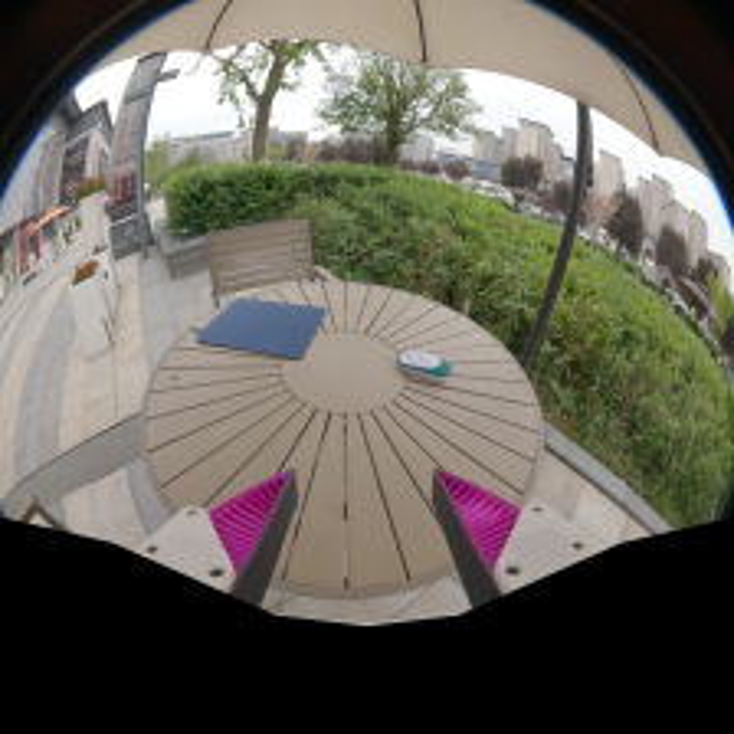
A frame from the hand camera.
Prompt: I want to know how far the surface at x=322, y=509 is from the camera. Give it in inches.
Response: 12.9 in

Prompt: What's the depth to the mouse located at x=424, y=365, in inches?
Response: 20.8 in

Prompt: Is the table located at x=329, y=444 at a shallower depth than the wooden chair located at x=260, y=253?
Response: yes

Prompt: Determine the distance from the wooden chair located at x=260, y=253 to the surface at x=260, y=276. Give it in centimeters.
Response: 10.2 cm

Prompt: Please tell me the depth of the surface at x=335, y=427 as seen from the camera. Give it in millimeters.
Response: 432 mm

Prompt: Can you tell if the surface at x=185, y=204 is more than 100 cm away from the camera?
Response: yes

